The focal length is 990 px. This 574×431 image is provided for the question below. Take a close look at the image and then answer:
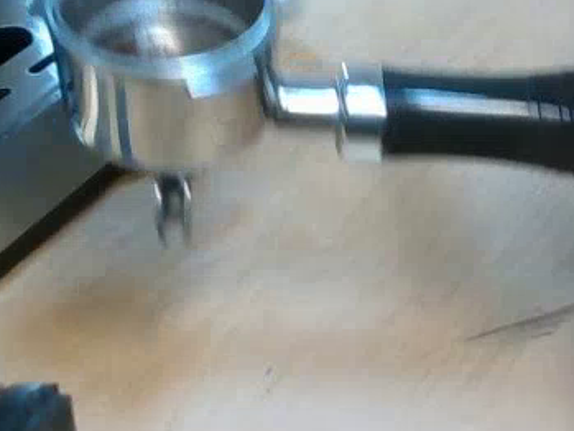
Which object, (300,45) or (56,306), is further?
(300,45)

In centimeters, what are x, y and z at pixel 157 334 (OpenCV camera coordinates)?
(-5.0, 4.6, 38.7)

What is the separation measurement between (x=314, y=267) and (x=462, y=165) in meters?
0.102

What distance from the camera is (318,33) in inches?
21.41

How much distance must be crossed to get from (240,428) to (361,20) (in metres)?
0.277

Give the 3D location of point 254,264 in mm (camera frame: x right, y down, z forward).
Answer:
(-14, 20, 418)

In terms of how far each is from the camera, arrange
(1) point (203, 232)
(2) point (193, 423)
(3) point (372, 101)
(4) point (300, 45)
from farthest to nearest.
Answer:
(4) point (300, 45), (1) point (203, 232), (2) point (193, 423), (3) point (372, 101)

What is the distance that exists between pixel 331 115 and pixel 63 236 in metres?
0.175

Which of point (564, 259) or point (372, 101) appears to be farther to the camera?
point (564, 259)

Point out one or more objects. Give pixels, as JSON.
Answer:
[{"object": "holder", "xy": [162, 50]}]

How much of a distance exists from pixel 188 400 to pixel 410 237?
128 mm

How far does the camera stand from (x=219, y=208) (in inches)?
17.34

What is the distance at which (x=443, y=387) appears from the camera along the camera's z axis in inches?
14.93

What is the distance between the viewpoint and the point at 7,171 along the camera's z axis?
37.3 cm

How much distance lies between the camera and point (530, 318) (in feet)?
1.338

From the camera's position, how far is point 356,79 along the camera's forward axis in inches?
11.31

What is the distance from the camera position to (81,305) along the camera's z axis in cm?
39.5

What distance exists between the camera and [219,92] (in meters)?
0.278
